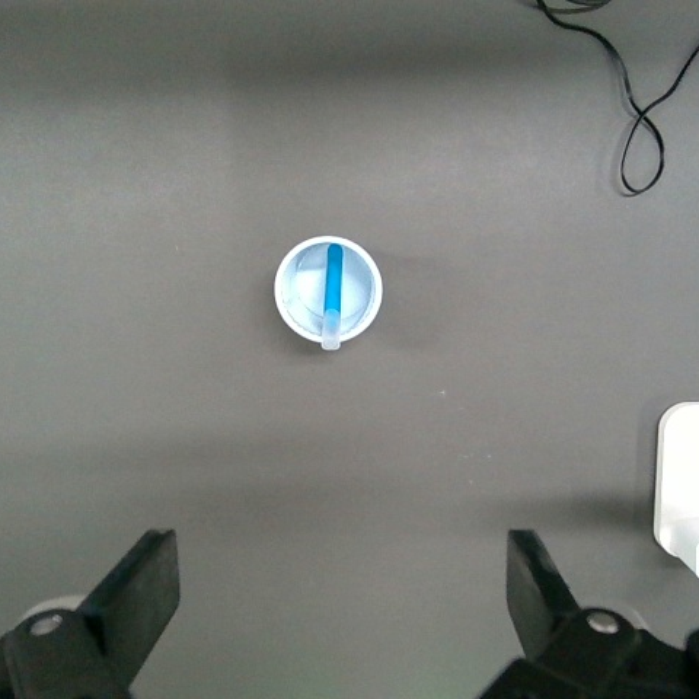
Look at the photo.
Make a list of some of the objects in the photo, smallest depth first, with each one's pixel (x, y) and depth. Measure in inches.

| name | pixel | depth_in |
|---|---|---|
| blue marker | [331, 340] | 18.6 |
| white round container | [300, 278] | 22.2 |

